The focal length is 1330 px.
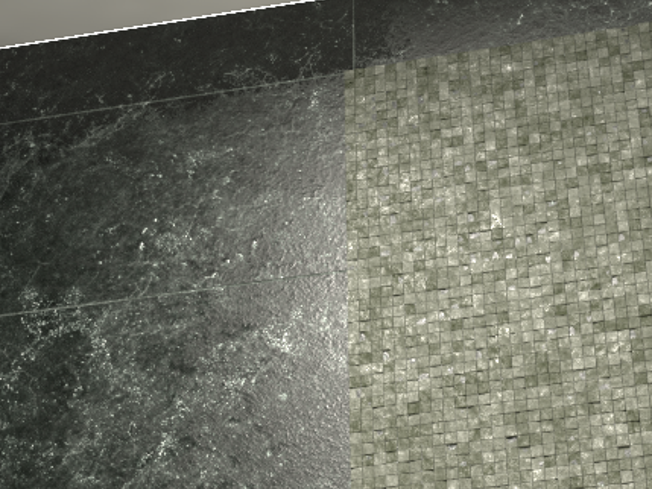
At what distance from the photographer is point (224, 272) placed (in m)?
2.49

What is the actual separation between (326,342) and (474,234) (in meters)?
0.32

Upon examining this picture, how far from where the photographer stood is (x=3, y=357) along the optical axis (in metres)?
2.55

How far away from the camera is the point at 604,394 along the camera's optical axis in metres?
2.15

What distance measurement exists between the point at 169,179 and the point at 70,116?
0.28 m

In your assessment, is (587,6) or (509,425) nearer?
(509,425)

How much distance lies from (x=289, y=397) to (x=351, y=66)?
68cm

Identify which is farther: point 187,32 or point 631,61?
point 187,32

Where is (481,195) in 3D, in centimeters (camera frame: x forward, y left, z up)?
(239, -28, 9)

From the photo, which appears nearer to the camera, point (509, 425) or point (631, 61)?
point (509, 425)

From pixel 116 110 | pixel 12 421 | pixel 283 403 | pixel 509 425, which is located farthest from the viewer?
pixel 116 110

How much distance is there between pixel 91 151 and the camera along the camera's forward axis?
2.70 m

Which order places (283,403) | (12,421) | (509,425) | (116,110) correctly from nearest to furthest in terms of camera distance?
(509,425) < (283,403) < (12,421) < (116,110)

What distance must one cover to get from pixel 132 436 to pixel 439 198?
68cm

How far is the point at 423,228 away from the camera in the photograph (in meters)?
2.40

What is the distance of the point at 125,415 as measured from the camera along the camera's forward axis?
7.93 feet

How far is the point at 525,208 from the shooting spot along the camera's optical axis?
2352mm

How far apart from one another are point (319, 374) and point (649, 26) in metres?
0.89

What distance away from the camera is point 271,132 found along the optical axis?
102 inches

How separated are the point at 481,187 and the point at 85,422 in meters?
0.81

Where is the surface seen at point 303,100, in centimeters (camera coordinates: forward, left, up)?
(260, 4, 28)

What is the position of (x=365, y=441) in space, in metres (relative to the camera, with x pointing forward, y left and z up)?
(2.25, -0.07, -0.33)

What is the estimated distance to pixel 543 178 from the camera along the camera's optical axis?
2367 millimetres
